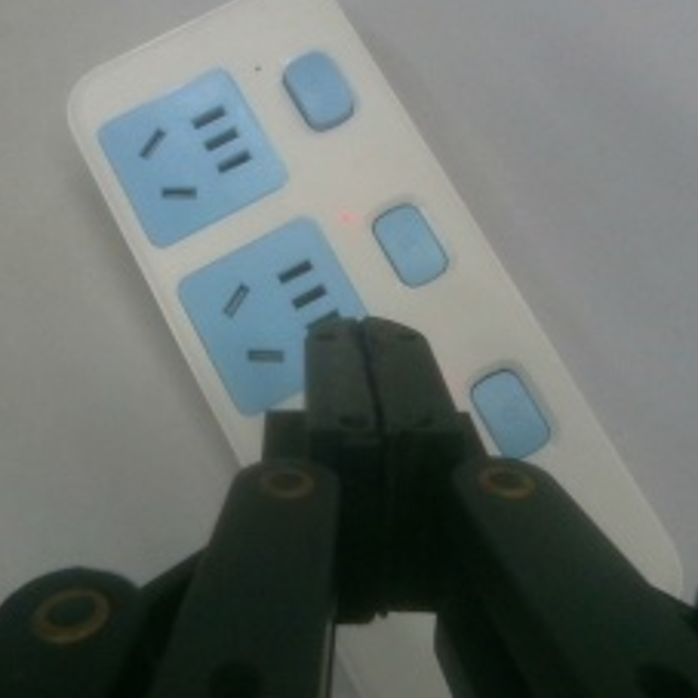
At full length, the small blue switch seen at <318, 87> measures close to 0.019 m.
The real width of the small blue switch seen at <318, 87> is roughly 0.013 m.
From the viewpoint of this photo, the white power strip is 0.150 m away.
